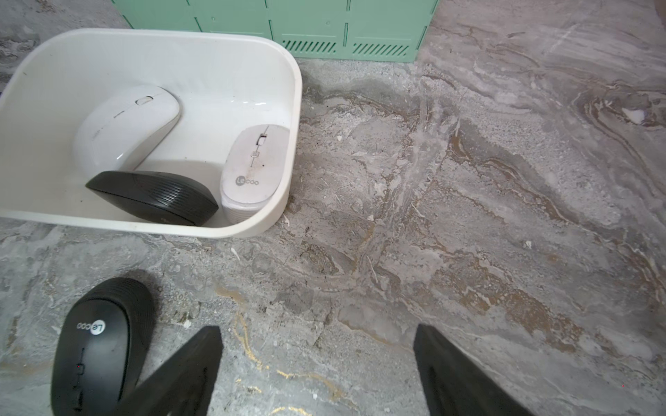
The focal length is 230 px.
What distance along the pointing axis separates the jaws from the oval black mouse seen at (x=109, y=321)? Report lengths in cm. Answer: 5.7 centimetres.
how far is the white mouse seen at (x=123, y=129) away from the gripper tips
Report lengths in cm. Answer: Something like 25.7 centimetres.
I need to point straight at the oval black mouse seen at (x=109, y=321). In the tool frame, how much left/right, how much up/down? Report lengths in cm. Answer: To center the oval black mouse seen at (x=109, y=321) on the tool axis, the gripper moves 16.0 centimetres to the left and 6.4 centimetres down.
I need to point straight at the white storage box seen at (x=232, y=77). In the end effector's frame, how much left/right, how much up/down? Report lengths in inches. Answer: The gripper should go 3.5 inches to the left and 3.6 inches up.
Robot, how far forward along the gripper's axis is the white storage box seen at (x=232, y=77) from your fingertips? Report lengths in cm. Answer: The white storage box seen at (x=232, y=77): 19.5 centimetres.
